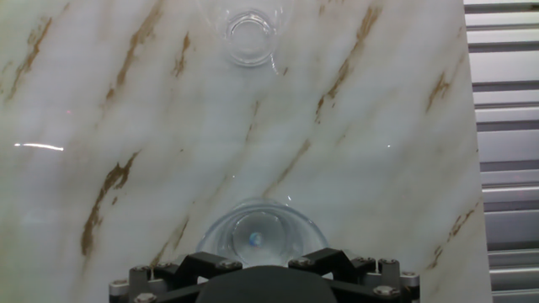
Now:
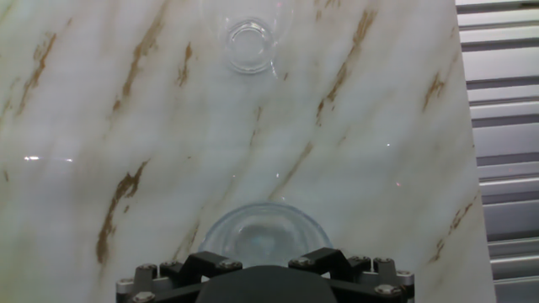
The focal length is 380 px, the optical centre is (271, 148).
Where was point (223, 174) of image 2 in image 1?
[217, 169]
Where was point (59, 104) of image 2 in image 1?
[51, 90]
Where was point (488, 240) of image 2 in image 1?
[488, 249]
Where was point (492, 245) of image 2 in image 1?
[492, 254]
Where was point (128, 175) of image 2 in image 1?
[118, 166]
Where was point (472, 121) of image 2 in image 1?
[477, 125]
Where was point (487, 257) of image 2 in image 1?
[486, 266]
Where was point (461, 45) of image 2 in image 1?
[468, 46]
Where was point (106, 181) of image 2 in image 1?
[96, 171]
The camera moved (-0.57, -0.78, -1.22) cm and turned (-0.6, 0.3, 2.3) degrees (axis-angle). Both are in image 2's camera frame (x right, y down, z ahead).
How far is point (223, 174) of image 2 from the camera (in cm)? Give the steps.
Same point in image 1: (217, 169)
Lens distortion: small
Without the rotation = (217, 169) rotated by (0.6, -0.3, -2.3) degrees = (216, 167)
Parallax in x = 216 - 223 = -7 px, too small to triangulate
Depth by eye ~ 38.2 cm
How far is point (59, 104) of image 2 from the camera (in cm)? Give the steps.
Same point in image 1: (51, 90)
Lens distortion: small
Without the rotation = (51, 90) rotated by (0.6, -0.3, -2.3) degrees = (46, 95)
Parallax in x = 46 - 59 = -13 px
Pixels from centre = 46 - 271 = -225 px
Depth = (focal length * move right - pixels from centre * move ahead) / parallax = (380 * (-0.57) - (-225) * (-1.22)) / (-13) = (-216.6 - 274.5) / (-13) = -491.1 / (-13) = 37.8 cm
